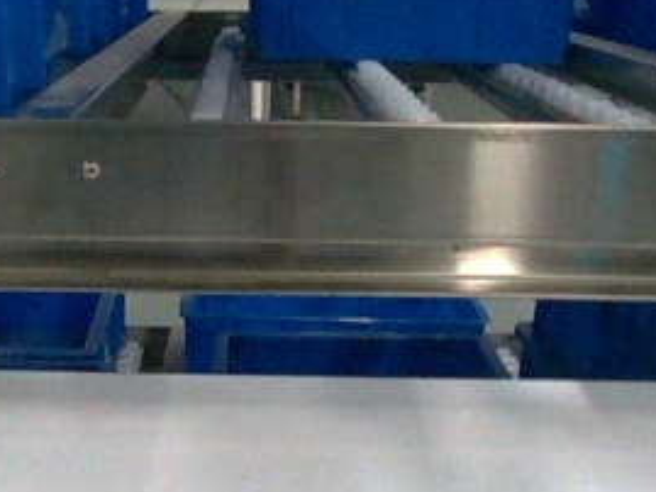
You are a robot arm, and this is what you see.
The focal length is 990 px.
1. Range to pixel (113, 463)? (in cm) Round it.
54
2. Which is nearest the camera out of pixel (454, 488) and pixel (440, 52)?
pixel (454, 488)
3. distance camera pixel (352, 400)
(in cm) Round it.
61
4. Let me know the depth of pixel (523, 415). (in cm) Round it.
61
